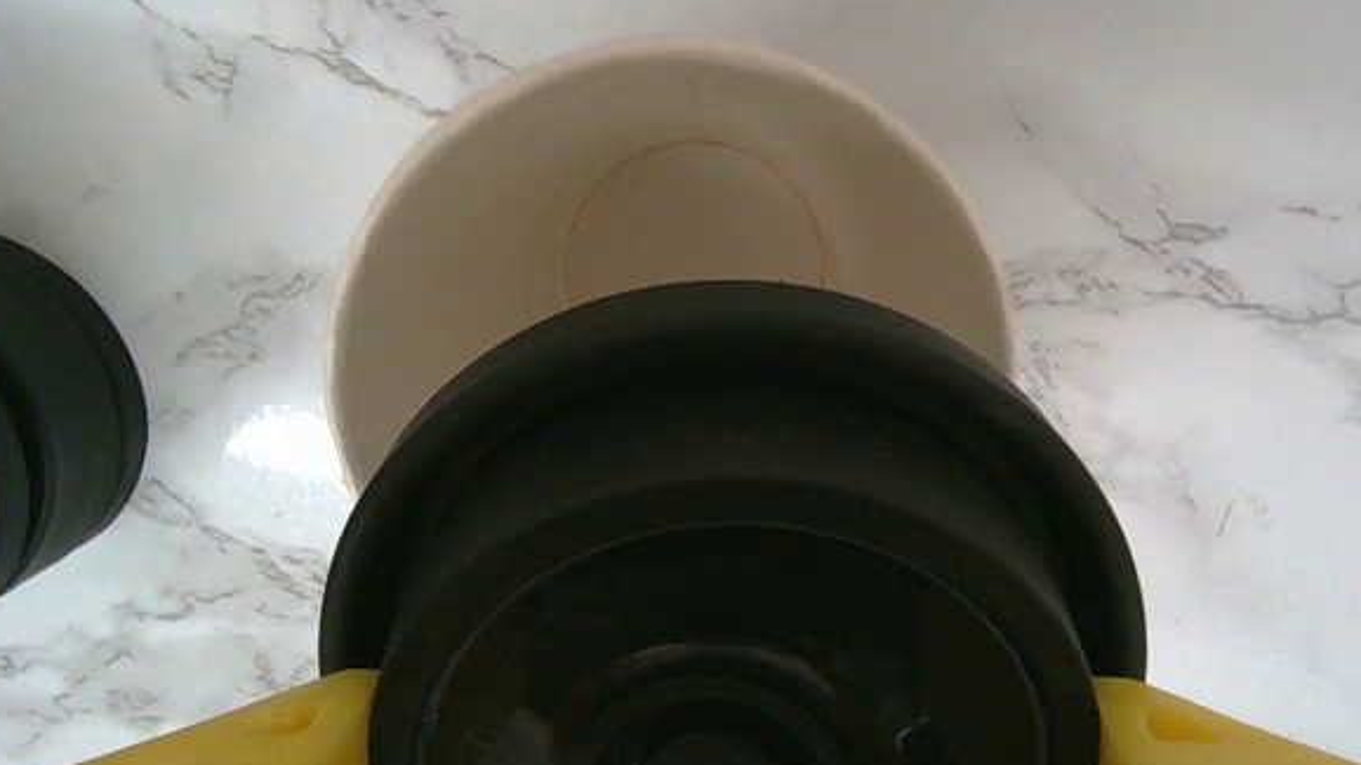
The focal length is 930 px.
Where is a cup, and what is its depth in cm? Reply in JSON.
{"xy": [625, 165], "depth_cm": 21.5}
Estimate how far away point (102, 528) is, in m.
0.24
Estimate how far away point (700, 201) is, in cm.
21.8
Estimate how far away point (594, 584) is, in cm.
7.9
